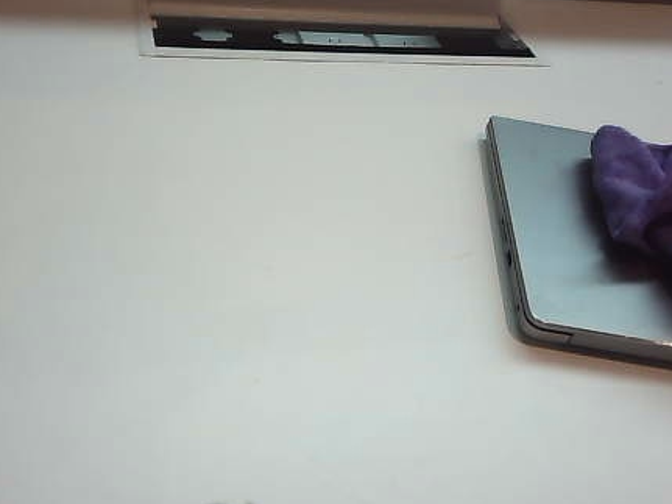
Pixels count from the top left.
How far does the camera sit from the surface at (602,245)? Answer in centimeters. 48.0 centimeters
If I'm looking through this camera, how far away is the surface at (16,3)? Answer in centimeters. 62.2 centimeters
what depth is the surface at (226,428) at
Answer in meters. 0.351 meters
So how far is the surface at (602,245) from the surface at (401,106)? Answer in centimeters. 21.2 centimeters
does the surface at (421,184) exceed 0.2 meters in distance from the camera yes
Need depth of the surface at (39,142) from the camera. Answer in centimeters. 48.7 centimeters
